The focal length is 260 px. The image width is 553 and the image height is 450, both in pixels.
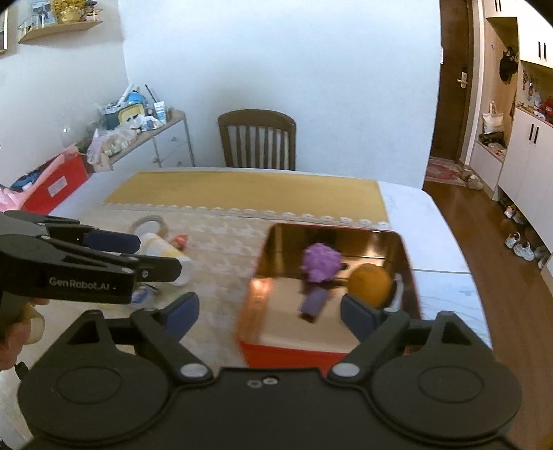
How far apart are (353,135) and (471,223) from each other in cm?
131.8

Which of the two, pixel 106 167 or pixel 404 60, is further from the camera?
pixel 404 60

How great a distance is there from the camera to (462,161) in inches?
88.57

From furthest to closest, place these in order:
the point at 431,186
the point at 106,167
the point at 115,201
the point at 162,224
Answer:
the point at 431,186 → the point at 106,167 → the point at 115,201 → the point at 162,224

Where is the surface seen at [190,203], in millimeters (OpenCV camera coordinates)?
(-170, -70, 522)

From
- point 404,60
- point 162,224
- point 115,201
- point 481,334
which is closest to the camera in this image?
point 481,334

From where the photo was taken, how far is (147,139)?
0.957m

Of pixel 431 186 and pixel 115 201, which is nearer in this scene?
pixel 115 201

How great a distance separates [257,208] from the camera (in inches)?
19.14

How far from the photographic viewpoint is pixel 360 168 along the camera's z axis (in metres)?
1.227

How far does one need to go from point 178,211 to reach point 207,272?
0.196 m

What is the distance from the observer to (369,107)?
1.022 meters

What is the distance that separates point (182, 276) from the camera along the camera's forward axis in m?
0.336

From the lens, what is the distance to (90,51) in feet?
2.493

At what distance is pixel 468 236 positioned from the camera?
1.464m

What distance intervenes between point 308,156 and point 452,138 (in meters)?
2.200

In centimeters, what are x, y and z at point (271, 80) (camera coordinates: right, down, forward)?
(0.3, -72.2, 103.7)

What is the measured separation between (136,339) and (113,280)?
0.161 feet

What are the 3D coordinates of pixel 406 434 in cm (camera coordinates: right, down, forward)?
(2.6, 3.8, 3.3)

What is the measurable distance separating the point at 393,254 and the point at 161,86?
1375mm

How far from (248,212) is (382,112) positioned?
0.947 metres

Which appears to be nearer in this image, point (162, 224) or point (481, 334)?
point (481, 334)

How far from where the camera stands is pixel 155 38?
0.943 metres
